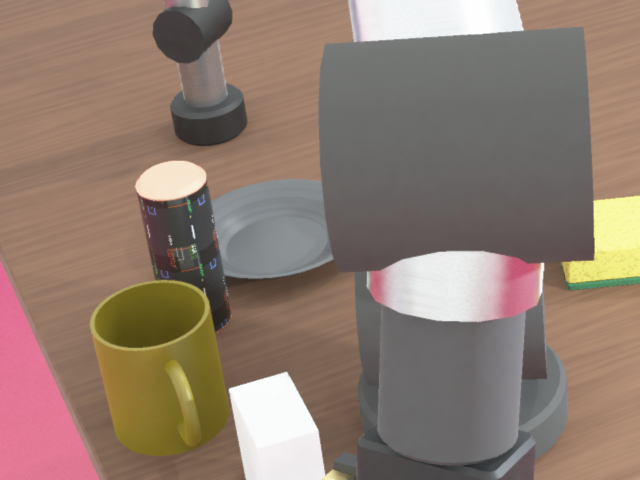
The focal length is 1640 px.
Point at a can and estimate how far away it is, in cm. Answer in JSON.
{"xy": [184, 232], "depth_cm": 121.3}
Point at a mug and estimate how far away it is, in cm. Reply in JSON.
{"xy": [163, 378], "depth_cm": 112.0}
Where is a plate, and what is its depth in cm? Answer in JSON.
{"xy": [272, 229], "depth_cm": 138.4}
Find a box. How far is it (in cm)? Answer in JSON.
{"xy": [276, 431], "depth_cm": 104.0}
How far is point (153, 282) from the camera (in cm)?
117.5
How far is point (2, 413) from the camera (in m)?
2.692
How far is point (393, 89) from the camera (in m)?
0.731
